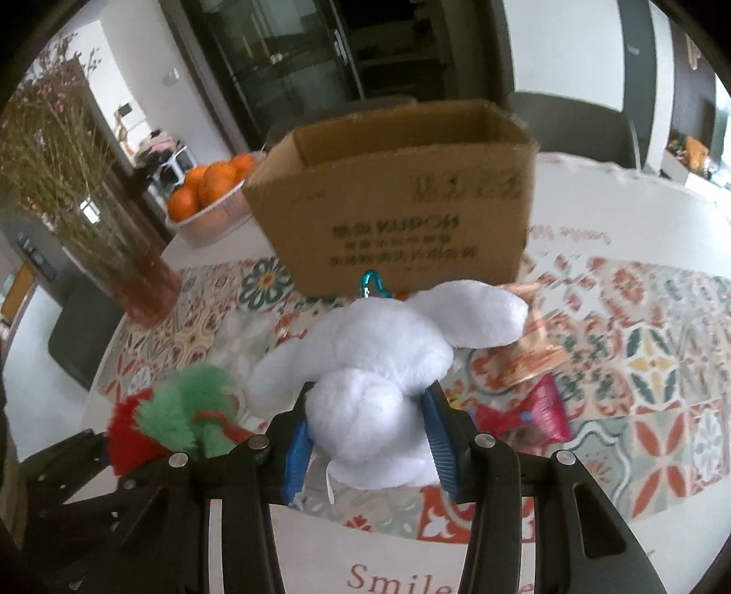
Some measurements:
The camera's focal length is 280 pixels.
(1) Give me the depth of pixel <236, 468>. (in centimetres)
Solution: 6.4 cm
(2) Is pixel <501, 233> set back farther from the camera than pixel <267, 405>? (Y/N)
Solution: Y
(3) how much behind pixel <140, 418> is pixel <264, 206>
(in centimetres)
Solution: 12.2 cm
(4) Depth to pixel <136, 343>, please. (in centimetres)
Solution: 37.5 cm
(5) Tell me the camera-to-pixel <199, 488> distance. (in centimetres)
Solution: 6.1 cm
